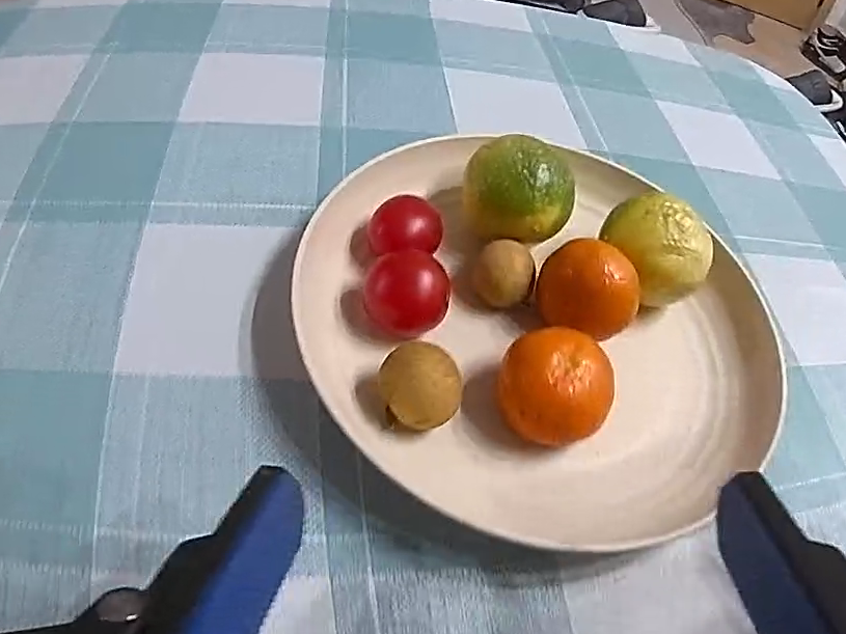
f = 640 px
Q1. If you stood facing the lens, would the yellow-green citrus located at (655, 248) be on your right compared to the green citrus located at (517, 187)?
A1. No

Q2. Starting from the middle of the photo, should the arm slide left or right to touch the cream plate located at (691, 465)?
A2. Right

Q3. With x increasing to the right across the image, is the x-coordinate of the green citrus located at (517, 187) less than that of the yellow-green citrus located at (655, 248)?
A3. Yes

